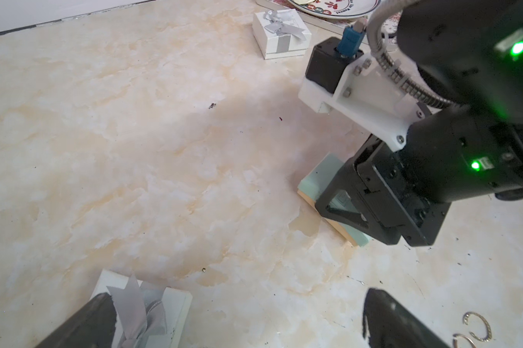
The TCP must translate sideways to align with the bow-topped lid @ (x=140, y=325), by 70 millimetres left.
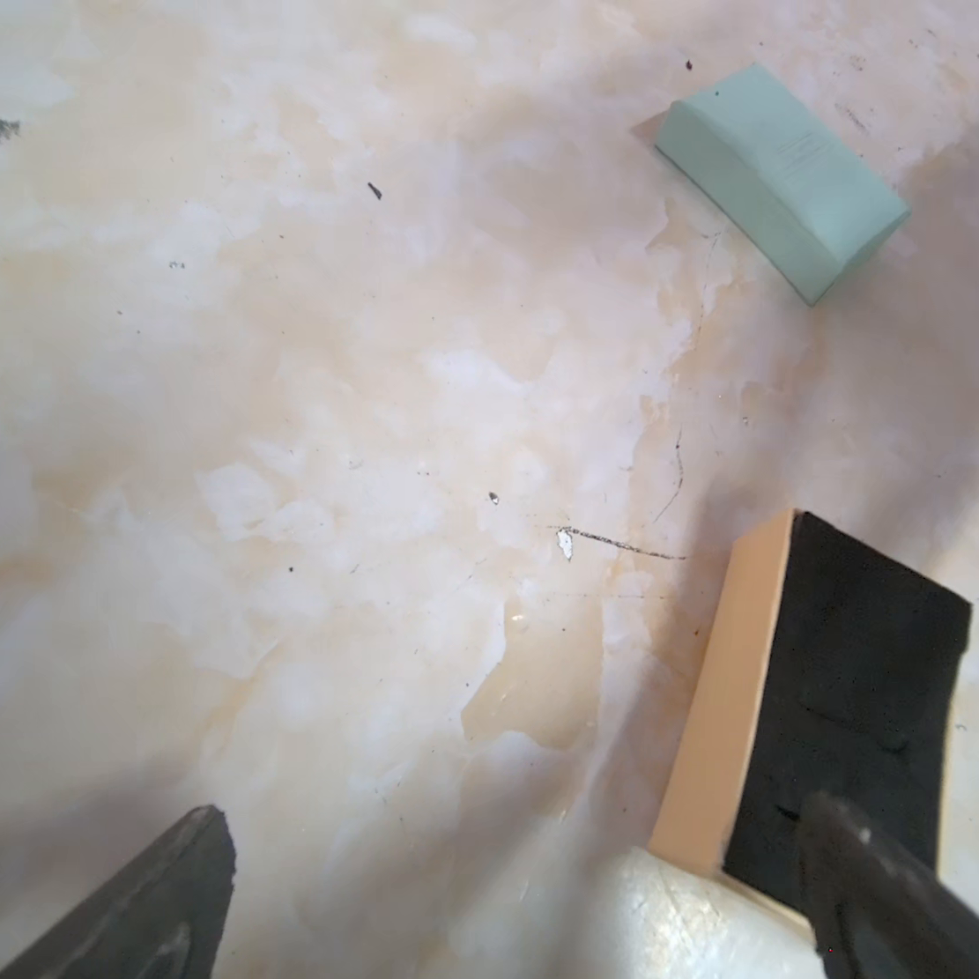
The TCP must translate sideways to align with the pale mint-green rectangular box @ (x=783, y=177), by 92 millimetres right.
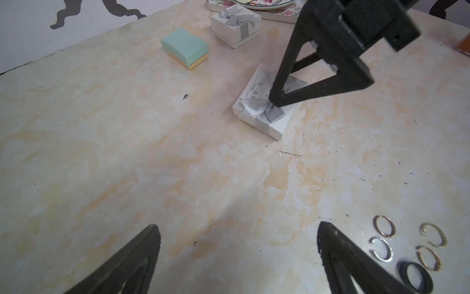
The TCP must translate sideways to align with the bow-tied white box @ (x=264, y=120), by 34 millimetres right.
